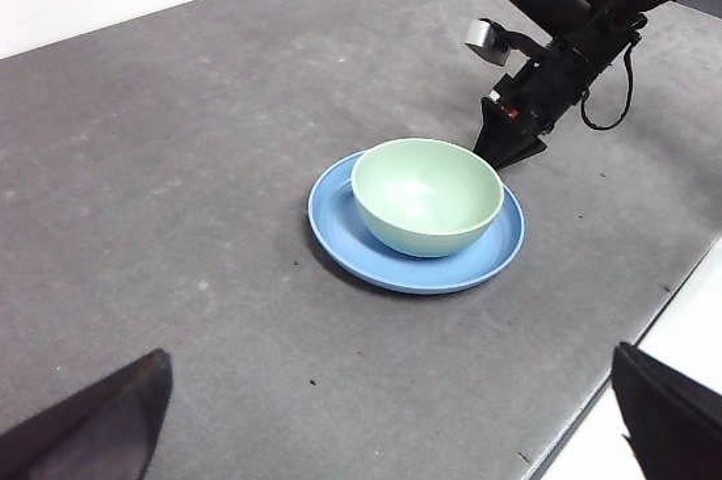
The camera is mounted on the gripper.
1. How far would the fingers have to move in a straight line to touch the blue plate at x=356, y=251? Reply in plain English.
I estimate 16.0 inches.
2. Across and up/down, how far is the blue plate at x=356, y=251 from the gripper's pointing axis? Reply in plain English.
The gripper should go 1.4 inches left and 5.5 inches down.
